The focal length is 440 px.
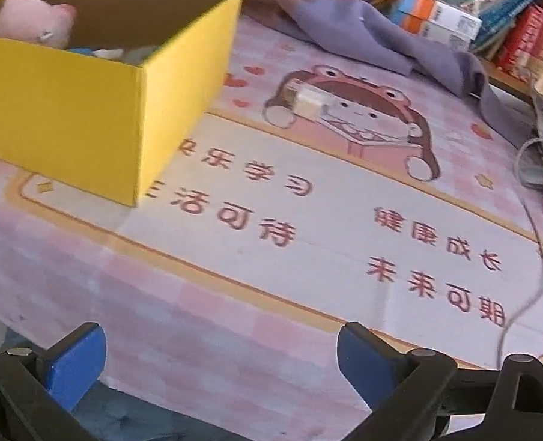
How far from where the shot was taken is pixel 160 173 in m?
0.36

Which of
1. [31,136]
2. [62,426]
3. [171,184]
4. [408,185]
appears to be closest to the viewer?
[62,426]

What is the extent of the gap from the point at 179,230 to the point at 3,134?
16.4 cm

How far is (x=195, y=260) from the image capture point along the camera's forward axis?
311 millimetres

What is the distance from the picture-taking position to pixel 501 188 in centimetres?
49.4

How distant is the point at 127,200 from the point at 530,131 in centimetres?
62.8

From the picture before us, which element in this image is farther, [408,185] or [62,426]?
[408,185]

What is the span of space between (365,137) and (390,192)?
3.52 inches

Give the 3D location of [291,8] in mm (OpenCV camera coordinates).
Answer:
(36, -313, 614)

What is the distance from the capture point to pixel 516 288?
1.231 feet

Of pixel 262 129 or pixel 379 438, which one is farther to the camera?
pixel 262 129

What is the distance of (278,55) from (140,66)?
1.248 feet

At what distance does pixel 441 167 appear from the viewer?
0.49m

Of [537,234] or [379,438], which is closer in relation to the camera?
[379,438]

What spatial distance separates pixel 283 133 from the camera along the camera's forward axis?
1.478ft

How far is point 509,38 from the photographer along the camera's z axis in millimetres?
701

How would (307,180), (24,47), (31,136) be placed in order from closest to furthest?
1. (24,47)
2. (31,136)
3. (307,180)

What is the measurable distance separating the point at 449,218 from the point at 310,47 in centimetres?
35.8

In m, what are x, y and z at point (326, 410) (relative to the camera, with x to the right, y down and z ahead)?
(0.042, 0.136, 0.302)

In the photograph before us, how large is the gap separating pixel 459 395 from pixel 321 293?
24.4cm

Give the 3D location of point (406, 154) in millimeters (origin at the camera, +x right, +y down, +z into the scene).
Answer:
(153, -74, 486)

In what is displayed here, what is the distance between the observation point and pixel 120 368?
369mm

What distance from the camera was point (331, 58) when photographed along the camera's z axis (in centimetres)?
63.1
